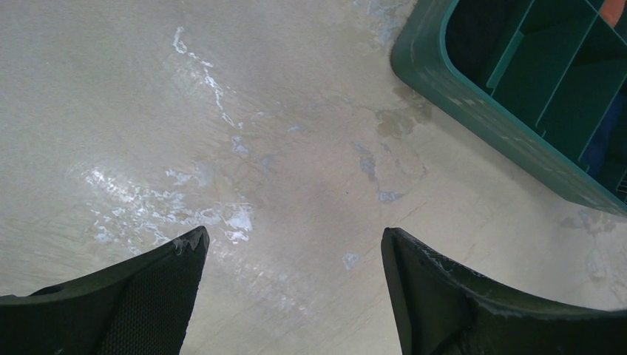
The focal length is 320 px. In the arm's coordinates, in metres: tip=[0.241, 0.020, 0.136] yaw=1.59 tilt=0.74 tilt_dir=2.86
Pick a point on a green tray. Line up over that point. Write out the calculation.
Green tray: pixel (534, 105)
Where the gripper would land: (267, 190)
Offset right in the image ≈ 0.211 m
Offset up in the image ≈ 0.074 m
Image right, in the arm's axes = (cos(yaw), sin(yaw)) = (cos(1.59), sin(1.59)) = (-0.019, 1.000)
Image up, in the arm's axes = (-sin(yaw), cos(yaw)) = (-1.000, -0.019)
Move = offset right × image right + offset up × image up = 0.211 × (-0.019, 1.000) + 0.074 × (-1.000, -0.019) = (-0.078, 0.210) m
Target = tip + move = (0.241, 0.020) + (-0.078, 0.210) = (0.163, 0.230) m
Length of the move = √((-0.078)² + 0.210²) = 0.224 m
Lined up before moving (within 0.02 m)? 0.224 ≥ 0.02, so no
